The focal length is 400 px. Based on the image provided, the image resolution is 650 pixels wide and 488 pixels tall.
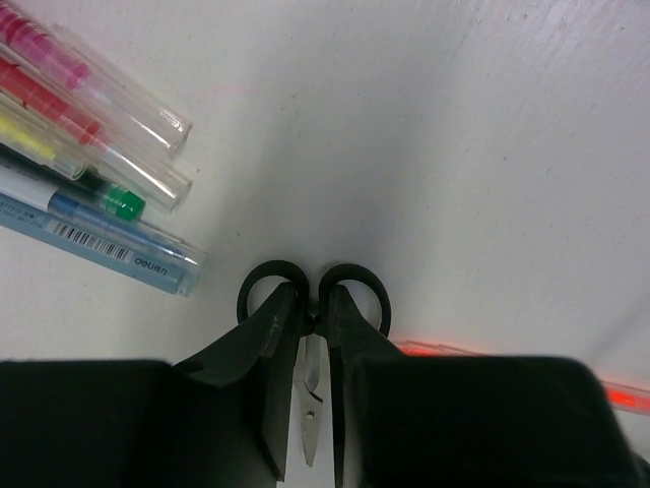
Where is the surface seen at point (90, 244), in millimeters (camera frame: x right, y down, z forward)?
(-81, -2, 135)

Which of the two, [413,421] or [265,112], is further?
[265,112]

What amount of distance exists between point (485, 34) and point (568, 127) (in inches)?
1.49

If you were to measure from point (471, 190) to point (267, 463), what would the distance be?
9.8 cm

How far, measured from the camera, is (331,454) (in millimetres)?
198

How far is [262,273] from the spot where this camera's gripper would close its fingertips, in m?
0.02

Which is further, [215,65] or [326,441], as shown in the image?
[326,441]

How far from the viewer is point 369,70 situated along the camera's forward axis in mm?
112

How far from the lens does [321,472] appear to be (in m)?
0.21

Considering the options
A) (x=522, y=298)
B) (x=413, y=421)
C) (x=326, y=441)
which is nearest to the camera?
(x=413, y=421)

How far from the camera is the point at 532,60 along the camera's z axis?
10.9 cm

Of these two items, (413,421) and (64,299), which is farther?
(64,299)

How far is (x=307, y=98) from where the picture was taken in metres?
0.12

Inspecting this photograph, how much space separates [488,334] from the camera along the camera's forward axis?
157 mm

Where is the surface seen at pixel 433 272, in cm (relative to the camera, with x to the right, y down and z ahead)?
(3.8, 0.9, 14.4)

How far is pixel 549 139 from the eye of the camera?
0.391 ft

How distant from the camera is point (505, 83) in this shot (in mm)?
112

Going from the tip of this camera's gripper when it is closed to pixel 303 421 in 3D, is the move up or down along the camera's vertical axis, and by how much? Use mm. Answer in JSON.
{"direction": "down", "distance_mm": 60}

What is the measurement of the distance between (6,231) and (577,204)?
7.84 inches

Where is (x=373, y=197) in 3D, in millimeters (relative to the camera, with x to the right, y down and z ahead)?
(15, -17, 131)

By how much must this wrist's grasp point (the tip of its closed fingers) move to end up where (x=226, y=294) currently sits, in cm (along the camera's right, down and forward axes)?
(-3.3, 0.1, 0.3)

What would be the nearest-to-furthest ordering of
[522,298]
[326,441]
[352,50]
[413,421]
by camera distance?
[413,421] → [352,50] → [522,298] → [326,441]

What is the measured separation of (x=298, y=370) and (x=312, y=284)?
1.59 inches

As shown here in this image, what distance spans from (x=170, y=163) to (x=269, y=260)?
0.05 m

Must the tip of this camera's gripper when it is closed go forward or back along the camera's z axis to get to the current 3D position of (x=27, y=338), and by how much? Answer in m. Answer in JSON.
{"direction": "forward", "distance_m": 0.018}

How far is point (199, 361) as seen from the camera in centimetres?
7.8

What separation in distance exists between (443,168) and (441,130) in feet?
0.04
